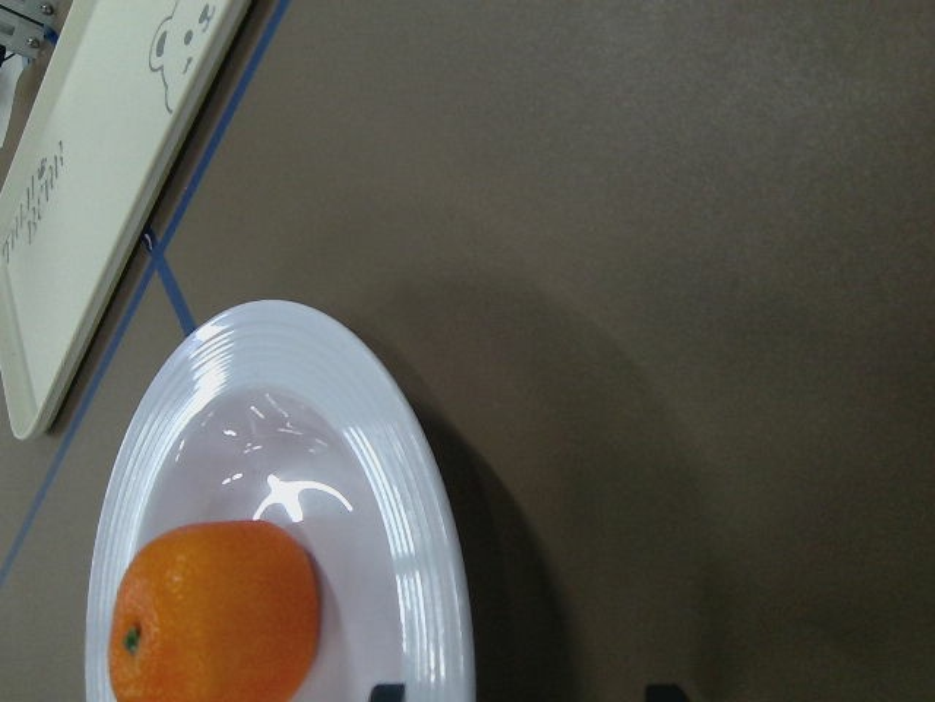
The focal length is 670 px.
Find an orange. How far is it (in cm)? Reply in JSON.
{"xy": [215, 610], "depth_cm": 20.2}
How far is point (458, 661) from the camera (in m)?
0.155
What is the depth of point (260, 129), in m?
0.328
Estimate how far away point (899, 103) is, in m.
0.147
